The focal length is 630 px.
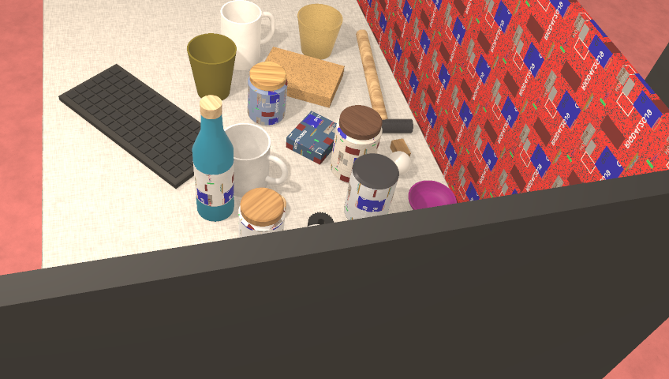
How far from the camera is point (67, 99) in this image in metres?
1.133

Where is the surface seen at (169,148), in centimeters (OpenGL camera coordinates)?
(-28.4, 7.0, -108.6)

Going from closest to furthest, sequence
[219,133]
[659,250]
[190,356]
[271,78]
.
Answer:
[190,356] → [659,250] → [219,133] → [271,78]

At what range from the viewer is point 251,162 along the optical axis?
0.991m

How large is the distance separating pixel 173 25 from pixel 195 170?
1.672 feet

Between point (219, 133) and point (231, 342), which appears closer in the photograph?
point (231, 342)

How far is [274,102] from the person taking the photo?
112.2cm

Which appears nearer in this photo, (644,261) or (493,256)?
(493,256)

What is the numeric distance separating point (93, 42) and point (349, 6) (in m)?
0.558

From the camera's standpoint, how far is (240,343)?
0.446 meters

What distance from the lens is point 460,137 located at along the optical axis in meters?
1.806

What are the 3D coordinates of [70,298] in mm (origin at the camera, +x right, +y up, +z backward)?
(-145, -60, -347)

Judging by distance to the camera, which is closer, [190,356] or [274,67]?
[190,356]

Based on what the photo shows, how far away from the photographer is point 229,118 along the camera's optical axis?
116.8 centimetres

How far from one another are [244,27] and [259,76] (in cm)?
13.7

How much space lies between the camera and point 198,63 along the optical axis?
1110mm

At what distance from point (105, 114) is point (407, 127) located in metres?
0.543

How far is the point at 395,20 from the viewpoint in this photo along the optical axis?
214.3 centimetres

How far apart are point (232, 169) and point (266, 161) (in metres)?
0.081

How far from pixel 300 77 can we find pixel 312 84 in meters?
0.027

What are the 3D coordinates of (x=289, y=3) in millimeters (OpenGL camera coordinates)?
(-102, 417, -1419)

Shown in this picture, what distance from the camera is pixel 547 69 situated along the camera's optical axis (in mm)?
1371

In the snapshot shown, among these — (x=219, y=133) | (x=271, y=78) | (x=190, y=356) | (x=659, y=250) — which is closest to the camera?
(x=190, y=356)
